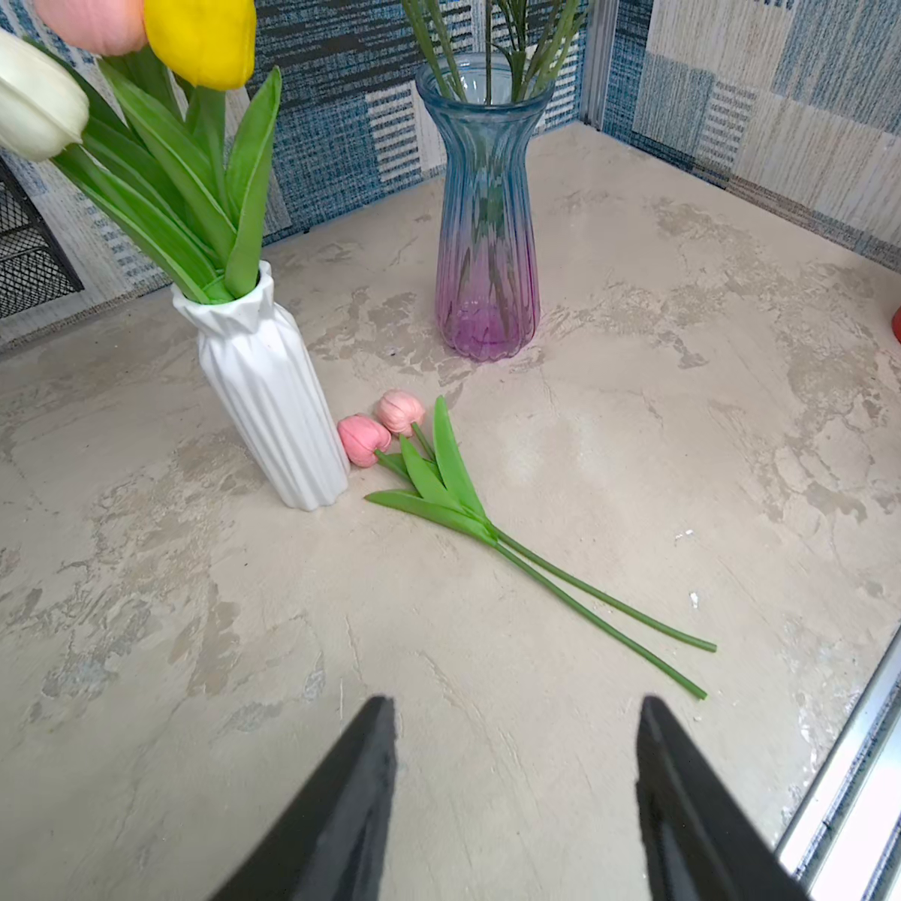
Which is nearer the gripper, the bloom at (10,88) or the stem at (506,539)?
The bloom.
Figure out if the end effector must move up or down in its own image frame to point at the pink tulip at (110,32).
Up.
Does the white vase at (255,361) appear on the left or right relative to the tool tip?
Left.
What's the move from fingertips to the yellow tulip at (200,32), per gripper axis?
0.104 m to the left, 0.124 m up and 0.141 m forward.
